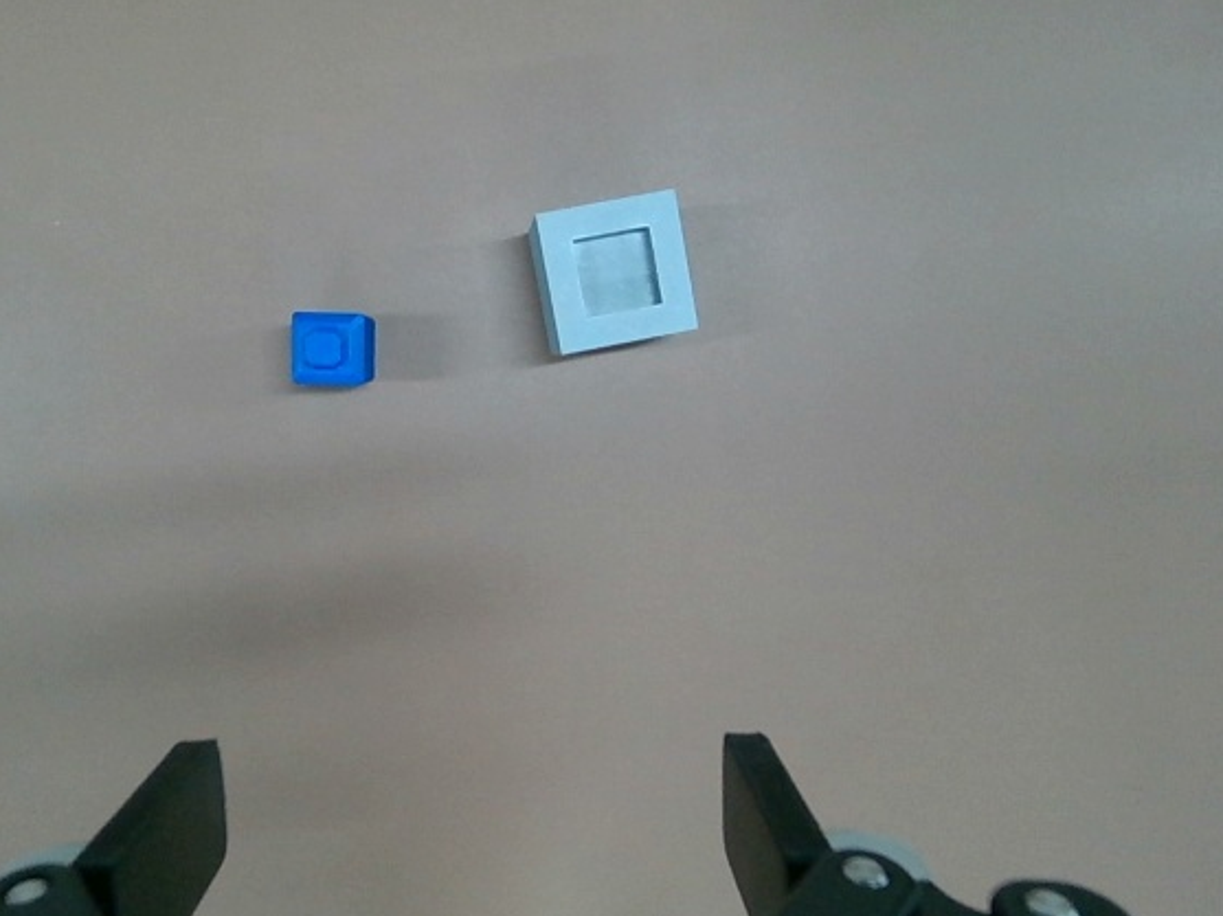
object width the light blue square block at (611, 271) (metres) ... 0.10
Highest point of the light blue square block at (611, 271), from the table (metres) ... 0.08
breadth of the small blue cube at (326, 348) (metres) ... 0.05
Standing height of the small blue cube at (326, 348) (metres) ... 0.08
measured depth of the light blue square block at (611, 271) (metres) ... 0.54
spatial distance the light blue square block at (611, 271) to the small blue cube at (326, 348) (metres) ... 0.19
